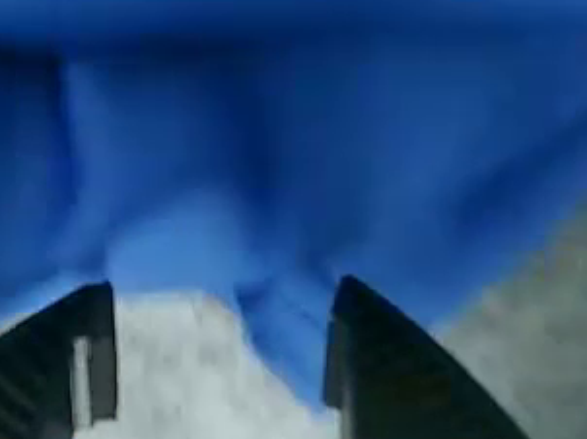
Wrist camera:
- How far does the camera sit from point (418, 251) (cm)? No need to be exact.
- About 15cm.
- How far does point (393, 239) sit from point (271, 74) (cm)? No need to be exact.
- About 3cm.
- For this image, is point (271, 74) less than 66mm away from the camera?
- No.
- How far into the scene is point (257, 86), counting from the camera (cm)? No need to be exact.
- About 14cm.
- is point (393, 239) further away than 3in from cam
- Yes.
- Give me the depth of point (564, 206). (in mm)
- About 157mm.
